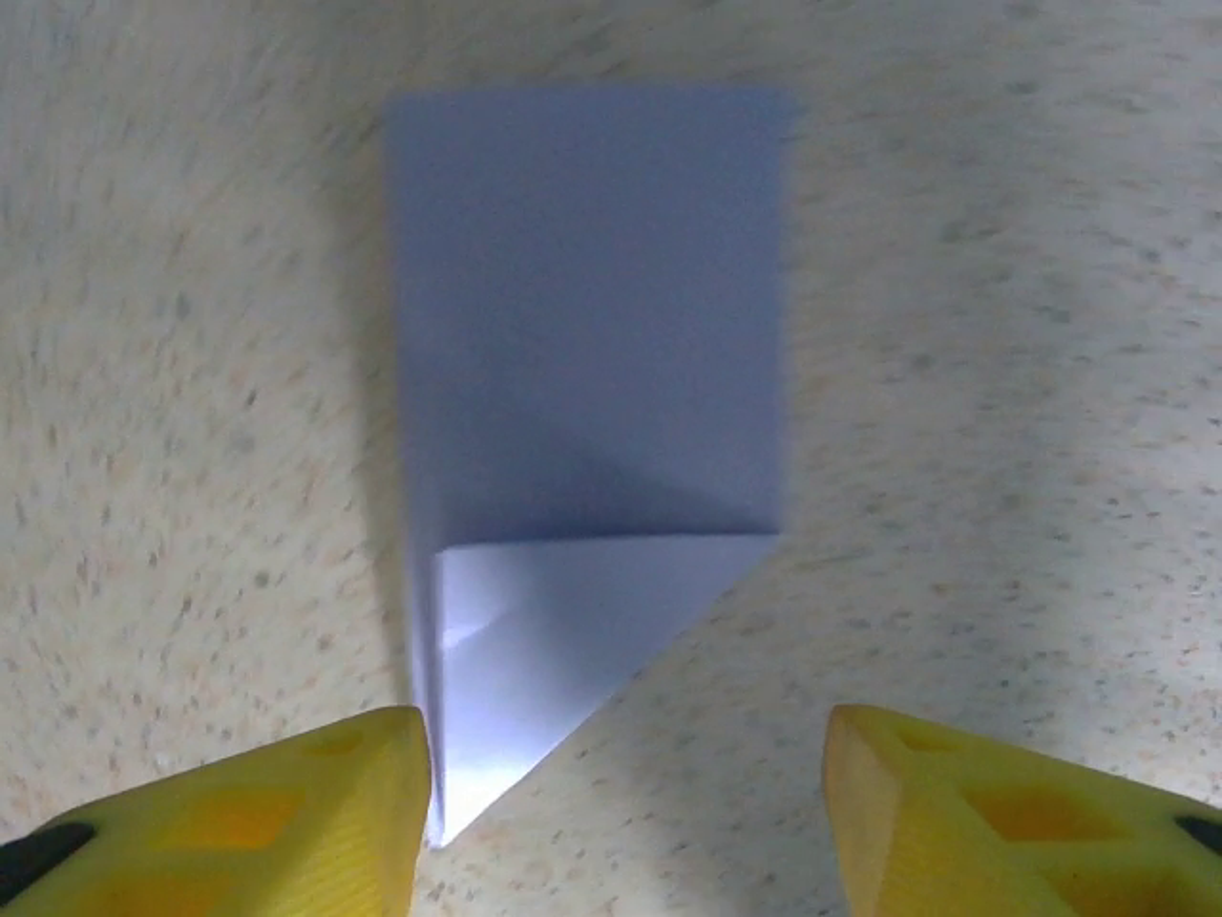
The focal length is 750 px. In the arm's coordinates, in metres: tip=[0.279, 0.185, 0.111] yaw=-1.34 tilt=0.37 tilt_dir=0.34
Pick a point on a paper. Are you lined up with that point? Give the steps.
Paper: pixel (587, 234)
Going straight down, the gripper lands at: (639, 561)
Error right in the image ≈ -0.013 m
Error up in the image ≈ 0.083 m
Image right, in the arm's axes = (cos(yaw), sin(yaw)) = (cos(-1.34), sin(-1.34)) = (0.229, -0.973)
Image up, in the arm's axes = (-sin(yaw), cos(yaw)) = (0.973, 0.229)
Move = error right * image right + error up * image up = -0.013 * (0.229, -0.973) + 0.083 * (0.973, 0.229) = (0.078, 0.032) m
Goal = tip + move = (0.279, 0.185) + (0.078, 0.032) = (0.357, 0.217) m
Distance to move = sqrt(0.078^2 + 0.032^2) = 0.084 m
Lined up (within 0.02 m)? 0.084 >= 0.02, so no
